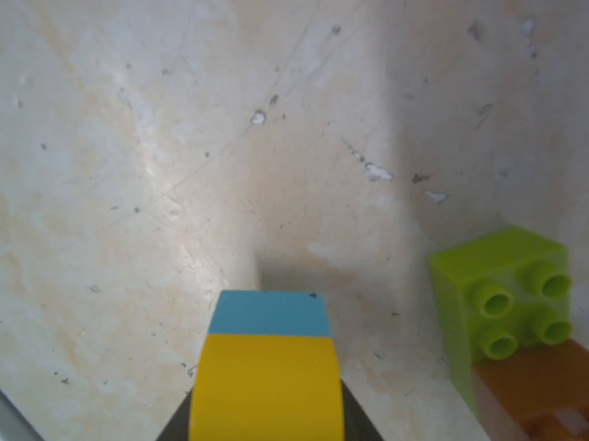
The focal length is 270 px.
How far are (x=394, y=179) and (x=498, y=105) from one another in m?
0.036

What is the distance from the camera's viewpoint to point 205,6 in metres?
0.076

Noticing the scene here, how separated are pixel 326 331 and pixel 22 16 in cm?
12.3

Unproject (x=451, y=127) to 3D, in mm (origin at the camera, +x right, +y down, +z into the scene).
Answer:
(49, -27, 91)

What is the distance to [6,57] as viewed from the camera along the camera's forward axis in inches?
3.01

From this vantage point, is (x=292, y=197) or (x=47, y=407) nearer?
(x=292, y=197)

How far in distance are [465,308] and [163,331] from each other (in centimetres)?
11.5

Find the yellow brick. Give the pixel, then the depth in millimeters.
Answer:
(266,397), 63 millimeters

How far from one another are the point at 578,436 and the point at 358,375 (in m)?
0.066

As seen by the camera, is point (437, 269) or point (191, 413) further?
point (437, 269)

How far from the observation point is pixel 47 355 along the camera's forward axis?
0.366ft

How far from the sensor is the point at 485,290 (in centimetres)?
8.6

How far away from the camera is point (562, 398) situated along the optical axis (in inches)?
3.26

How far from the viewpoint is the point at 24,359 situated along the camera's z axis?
11.2 centimetres

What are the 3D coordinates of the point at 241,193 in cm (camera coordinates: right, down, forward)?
(-1.9, -0.9, 9.3)

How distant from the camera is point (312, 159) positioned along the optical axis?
9.1 cm

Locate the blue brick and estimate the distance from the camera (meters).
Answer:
(269,315), 0.078 meters

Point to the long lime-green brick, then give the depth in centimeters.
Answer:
[489,260], 9.2 centimeters

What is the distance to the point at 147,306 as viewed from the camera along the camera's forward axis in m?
0.106

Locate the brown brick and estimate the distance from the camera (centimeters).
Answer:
[556, 377], 8.7 centimeters
